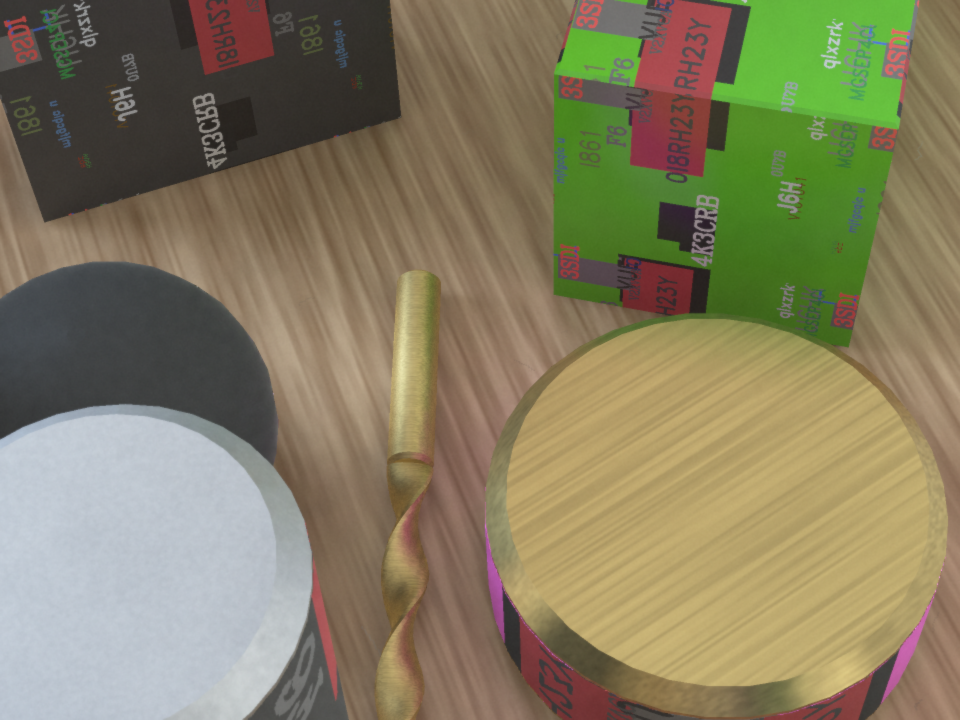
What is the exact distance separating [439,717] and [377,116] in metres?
0.147

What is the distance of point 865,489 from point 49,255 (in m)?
0.190

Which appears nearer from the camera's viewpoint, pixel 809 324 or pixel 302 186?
pixel 809 324

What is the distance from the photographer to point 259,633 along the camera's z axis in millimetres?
237

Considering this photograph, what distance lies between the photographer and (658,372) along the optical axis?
0.373 metres

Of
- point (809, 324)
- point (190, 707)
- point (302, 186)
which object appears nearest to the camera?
point (190, 707)

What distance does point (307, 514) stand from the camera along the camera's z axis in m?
0.399

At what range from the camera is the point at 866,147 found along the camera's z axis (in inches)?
14.26

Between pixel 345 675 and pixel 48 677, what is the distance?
0.148 metres

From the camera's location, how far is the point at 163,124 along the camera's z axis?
42.9 cm

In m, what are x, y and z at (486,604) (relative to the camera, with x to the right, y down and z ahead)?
(0.001, 0.048, 0.386)

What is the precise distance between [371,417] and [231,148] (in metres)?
0.075

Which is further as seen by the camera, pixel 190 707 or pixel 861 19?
pixel 861 19

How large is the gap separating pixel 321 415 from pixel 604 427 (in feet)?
0.236

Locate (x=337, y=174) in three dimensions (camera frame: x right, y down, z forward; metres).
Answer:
(-0.032, -0.042, 0.447)

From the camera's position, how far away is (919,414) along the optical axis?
40.7 cm

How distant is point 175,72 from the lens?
417mm

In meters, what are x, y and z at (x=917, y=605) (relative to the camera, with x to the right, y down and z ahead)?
(0.078, 0.044, 0.348)

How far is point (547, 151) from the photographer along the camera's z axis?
0.449m

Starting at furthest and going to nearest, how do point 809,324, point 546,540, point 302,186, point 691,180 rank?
1. point 302,186
2. point 809,324
3. point 691,180
4. point 546,540

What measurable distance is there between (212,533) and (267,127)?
0.211 meters

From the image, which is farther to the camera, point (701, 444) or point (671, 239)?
point (671, 239)

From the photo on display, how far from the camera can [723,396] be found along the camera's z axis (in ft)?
1.213
